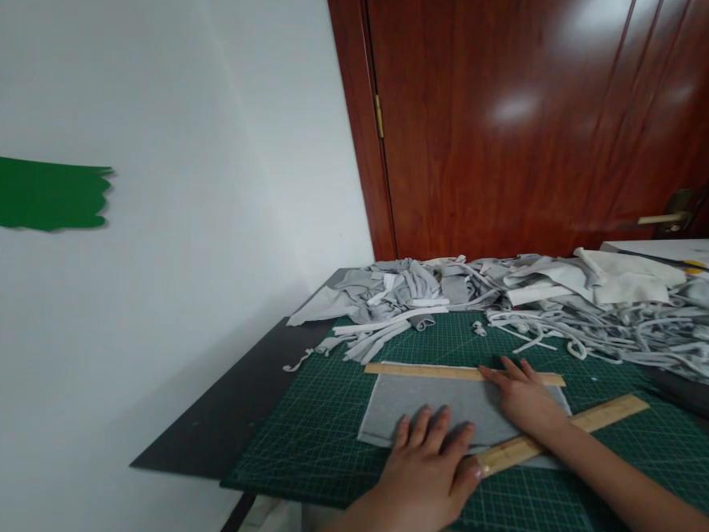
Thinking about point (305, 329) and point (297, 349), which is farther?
point (305, 329)

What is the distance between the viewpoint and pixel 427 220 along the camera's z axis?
0.86m

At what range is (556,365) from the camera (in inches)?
14.90

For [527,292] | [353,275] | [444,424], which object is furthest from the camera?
[353,275]

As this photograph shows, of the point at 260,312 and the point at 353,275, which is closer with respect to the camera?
the point at 353,275

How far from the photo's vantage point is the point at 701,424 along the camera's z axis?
9.67 inches

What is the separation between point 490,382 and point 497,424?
0.08m

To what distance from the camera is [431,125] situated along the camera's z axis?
0.72m

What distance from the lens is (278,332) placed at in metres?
0.64

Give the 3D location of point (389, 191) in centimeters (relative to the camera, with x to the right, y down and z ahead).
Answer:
(12.2, -33.2, 84.7)

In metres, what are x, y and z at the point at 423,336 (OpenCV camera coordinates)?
(0.150, 0.204, 0.517)

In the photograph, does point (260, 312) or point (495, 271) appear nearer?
point (495, 271)

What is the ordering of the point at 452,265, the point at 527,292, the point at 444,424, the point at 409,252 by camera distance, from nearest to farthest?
the point at 444,424, the point at 527,292, the point at 452,265, the point at 409,252

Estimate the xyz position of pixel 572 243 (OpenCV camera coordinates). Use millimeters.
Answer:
(727, -102, 739)

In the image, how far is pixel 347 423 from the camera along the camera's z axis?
360 millimetres

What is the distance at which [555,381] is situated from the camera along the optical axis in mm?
346

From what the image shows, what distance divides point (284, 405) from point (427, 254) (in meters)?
0.74

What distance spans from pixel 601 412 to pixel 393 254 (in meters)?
0.76

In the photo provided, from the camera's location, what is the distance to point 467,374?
396 mm

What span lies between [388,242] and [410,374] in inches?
24.76

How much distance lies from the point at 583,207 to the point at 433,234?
468 mm

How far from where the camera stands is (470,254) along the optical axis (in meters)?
0.88

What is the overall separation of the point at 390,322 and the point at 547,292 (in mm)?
354
